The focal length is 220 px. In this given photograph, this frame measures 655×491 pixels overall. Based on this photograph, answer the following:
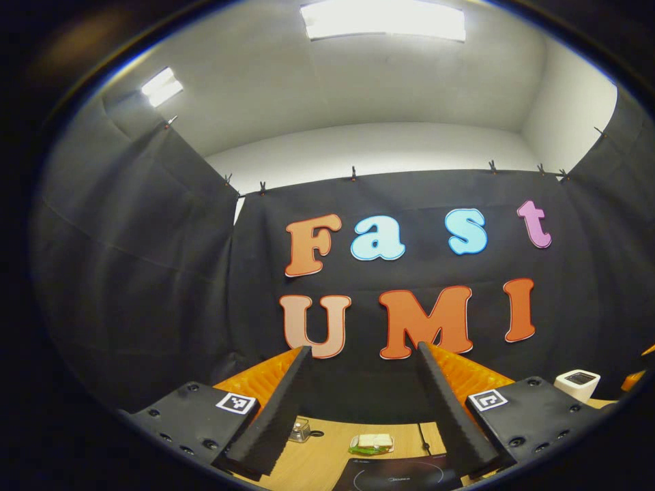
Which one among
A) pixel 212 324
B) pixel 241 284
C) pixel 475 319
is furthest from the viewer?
pixel 241 284

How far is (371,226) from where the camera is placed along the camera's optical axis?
0.933m

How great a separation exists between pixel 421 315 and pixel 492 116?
267.0 centimetres

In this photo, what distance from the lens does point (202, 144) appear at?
2.222 metres

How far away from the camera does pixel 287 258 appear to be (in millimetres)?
1001

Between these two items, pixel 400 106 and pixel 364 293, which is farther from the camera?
pixel 400 106

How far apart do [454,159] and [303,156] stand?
1.463 m

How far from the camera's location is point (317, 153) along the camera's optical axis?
78.42 inches

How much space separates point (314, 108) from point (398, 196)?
1805 millimetres

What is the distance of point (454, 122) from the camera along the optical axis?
186.5 cm

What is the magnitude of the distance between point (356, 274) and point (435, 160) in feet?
4.986

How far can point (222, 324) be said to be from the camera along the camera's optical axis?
0.845 m

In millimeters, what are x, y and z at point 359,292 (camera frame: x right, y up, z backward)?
(124, -209, -830)

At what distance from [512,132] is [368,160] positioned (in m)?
1.918

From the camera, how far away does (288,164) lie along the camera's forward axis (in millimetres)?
2018

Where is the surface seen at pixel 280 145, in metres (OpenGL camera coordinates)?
(-0.565, 1.274, -2.203)

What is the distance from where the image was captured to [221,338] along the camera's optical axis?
0.805 m

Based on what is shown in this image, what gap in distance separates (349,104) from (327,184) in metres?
1.557

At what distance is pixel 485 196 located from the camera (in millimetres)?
788

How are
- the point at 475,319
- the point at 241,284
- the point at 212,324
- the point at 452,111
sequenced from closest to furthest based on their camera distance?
1. the point at 475,319
2. the point at 212,324
3. the point at 241,284
4. the point at 452,111

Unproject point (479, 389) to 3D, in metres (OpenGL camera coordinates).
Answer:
(0.070, -0.081, -0.064)

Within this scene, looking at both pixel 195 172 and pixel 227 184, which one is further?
pixel 227 184

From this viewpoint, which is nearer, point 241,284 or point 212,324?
point 212,324
